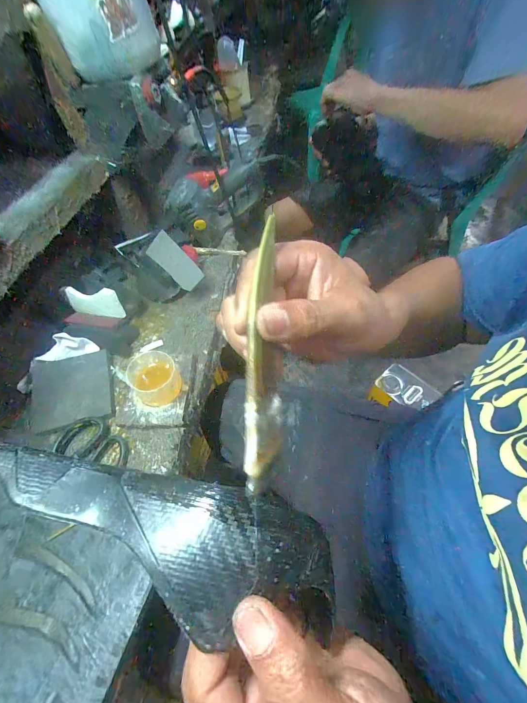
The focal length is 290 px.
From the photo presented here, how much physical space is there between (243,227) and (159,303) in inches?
11.65

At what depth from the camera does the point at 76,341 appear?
46.8 cm

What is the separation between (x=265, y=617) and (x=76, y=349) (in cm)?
48.1

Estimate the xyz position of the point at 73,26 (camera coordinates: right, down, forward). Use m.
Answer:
(-0.270, -0.460, 0.416)

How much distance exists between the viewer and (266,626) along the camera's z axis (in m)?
0.119

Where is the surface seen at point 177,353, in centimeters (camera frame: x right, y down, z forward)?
(-14.5, 0.4, 48.5)

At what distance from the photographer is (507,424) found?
212 millimetres

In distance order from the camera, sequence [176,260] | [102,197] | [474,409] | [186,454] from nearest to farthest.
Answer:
[474,409]
[186,454]
[176,260]
[102,197]

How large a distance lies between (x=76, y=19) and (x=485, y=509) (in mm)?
740

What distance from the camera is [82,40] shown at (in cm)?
43.0

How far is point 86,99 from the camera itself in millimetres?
500

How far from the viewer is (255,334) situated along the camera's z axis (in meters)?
0.144

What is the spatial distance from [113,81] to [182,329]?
41.0cm

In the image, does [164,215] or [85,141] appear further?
[164,215]

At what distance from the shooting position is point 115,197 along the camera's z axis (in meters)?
0.617

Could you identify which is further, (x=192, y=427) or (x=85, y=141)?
(x=85, y=141)

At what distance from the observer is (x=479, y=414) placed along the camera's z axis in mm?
238

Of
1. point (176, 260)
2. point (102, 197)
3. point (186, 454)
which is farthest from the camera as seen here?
point (102, 197)

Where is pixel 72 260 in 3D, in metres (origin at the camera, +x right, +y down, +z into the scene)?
(-0.362, -0.172, 0.550)

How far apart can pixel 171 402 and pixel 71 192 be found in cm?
48.0

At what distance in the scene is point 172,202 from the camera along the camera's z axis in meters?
0.640

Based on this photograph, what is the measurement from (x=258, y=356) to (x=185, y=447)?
32.9 cm

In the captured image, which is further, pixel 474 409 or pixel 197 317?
pixel 197 317
